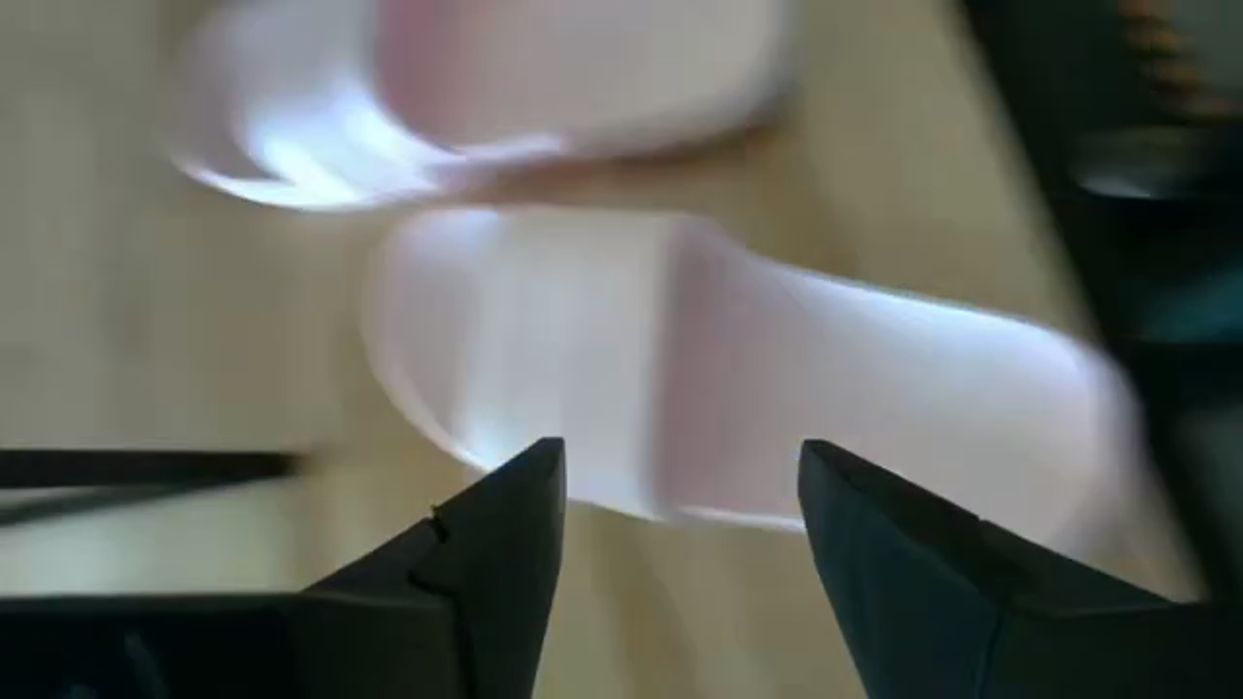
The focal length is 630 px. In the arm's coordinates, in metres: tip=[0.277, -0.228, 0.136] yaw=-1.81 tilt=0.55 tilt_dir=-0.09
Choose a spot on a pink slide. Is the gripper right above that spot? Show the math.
Pink slide: pixel (364, 103)
Spot straight below the gripper: (688, 473)
Gap right in the image ≈ -0.131 m
Gap up in the image ≈ 0.154 m
Image right, in the arm's axes = (cos(yaw), sin(yaw)) = (cos(-1.81), sin(-1.81)) = (-0.237, -0.972)
Image up, in the arm's axes = (-sin(yaw), cos(yaw)) = (0.972, -0.237)
Move = gap right × image right + gap up × image up = -0.131 × (-0.237, -0.972) + 0.154 × (0.972, -0.237) = (0.181, 0.091) m
Goal = tip + move = (0.277, -0.228) + (0.181, 0.091) = (0.458, -0.137) m
Distance to move = √(0.181² + 0.091²) = 0.203 m
Lined up (within 0.02 m)? 0.203 ≥ 0.02, so no
